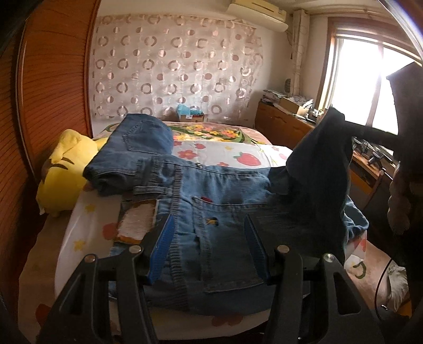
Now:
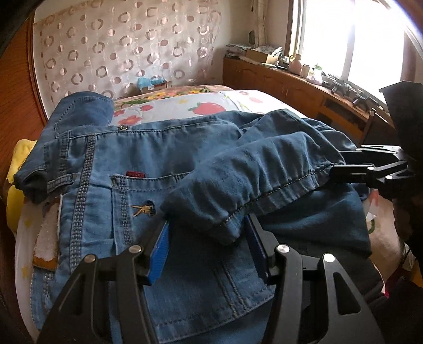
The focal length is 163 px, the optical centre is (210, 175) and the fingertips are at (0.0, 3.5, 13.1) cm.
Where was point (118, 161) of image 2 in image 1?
[195, 188]
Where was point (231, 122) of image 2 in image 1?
[266, 176]
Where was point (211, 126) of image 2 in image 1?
[254, 178]
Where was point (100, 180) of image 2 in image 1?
[185, 197]
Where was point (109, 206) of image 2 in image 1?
[191, 214]
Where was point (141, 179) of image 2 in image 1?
[210, 203]
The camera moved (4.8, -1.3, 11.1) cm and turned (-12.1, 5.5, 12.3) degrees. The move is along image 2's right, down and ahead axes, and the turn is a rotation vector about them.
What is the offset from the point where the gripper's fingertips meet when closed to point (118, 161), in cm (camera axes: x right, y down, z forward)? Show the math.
Match in image 1: (195, 188)
Lens distortion: too large to triangulate
Depth ≈ 15.5 cm
Right of the camera ≈ -9.8 cm
Down from the camera ≈ -1.5 cm
From the fingertips = (right, down, depth) - fingertips = (-9.8, -1.5, 15.5) - (0.0, 3.5, 13.1) = (-9.8, -5.0, 2.4) cm
Would closing now pinch that exact spot? no
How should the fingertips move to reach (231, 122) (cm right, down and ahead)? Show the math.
Match in image 1: (266, 176)
Lens distortion: too large to triangulate
Depth ≈ 23.7 cm
Right of the camera ≈ 3.2 cm
Down from the camera ≈ -8.1 cm
From the fingertips = (right, down, depth) - fingertips = (3.2, -8.1, 23.7) - (0.0, 3.5, 13.1) = (3.2, -11.6, 10.6) cm
Would closing now pinch that exact spot? no
